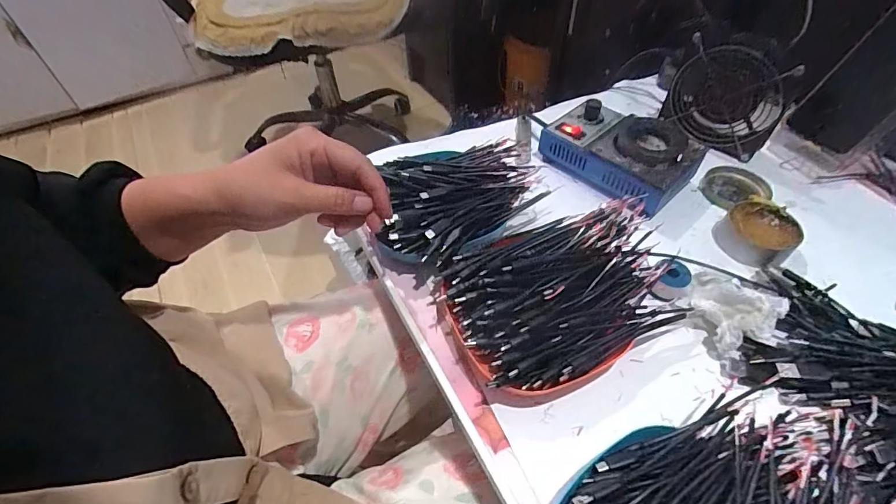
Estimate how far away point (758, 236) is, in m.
0.405
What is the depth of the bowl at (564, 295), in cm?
35.1
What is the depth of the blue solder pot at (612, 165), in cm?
48.1
